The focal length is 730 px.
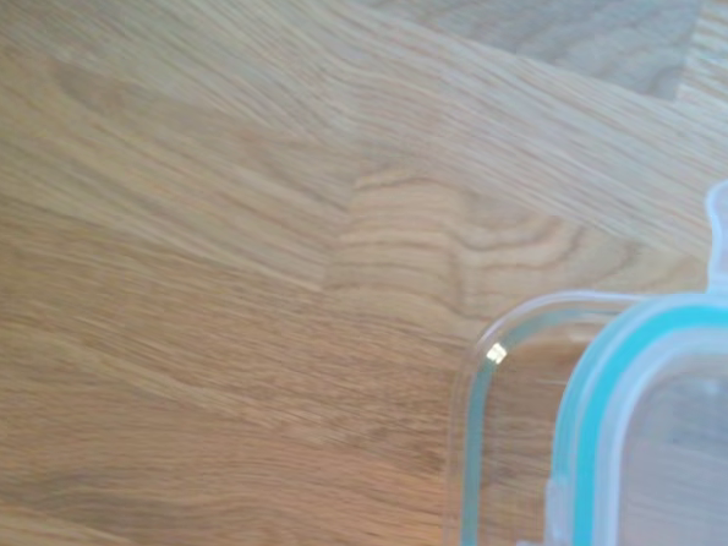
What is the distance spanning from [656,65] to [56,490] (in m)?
0.256

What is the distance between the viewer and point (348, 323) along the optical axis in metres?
0.257

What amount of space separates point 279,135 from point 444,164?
0.059 metres

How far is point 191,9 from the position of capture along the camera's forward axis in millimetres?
261

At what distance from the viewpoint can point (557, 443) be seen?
0.257 meters

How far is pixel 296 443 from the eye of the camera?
0.837ft

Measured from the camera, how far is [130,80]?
0.259 meters

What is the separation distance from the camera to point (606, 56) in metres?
0.263

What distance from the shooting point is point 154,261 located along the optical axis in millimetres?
256

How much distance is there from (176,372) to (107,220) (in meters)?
0.058

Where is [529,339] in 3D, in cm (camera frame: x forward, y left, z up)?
(25.8, -5.8, -2.4)

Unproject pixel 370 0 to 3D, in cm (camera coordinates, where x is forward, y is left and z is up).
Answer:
(26.2, -0.2, 9.6)

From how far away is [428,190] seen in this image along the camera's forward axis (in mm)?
260

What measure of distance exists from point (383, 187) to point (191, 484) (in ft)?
0.402

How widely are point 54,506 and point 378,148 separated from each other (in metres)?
0.166

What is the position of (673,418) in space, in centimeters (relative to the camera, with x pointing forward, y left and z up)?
(25.5, -10.7, -5.0)

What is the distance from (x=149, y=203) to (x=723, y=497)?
222mm

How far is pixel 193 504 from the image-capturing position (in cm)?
25.4
